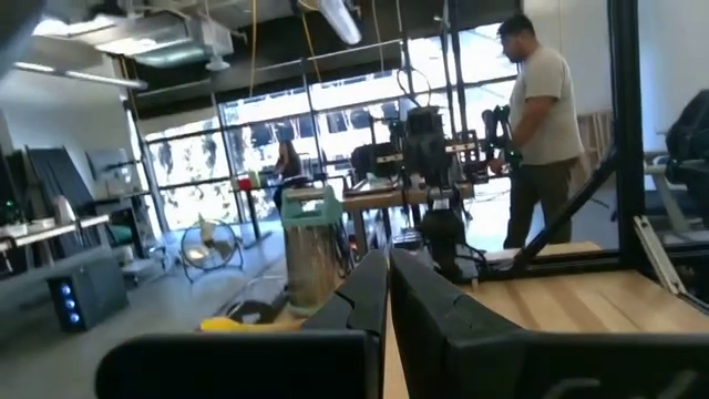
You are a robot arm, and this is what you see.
Find the distance between the point at <170, 145> and the point at <268, 58>. Use m.
roughly 1.76 m
What depth would a depth sensor at the camera report for the point at <170, 145>? Use m.
roughly 4.77 m
farther from camera: the point at <402, 68> or the point at <659, 143>?
the point at <402, 68>
How far does the camera sit from the point at <253, 68>? Use m.
roughly 4.61 m
Estimate how far the point at <659, 143> lies from the point at <470, 84> in the physical scene. Use m.
roughly 1.95 m
What is the depth value of the point at <470, 84>? Use m.
roughly 4.22 m
If I'm looking through this camera, how far away is the point at <21, 331>? Use m.
roughly 3.06 m
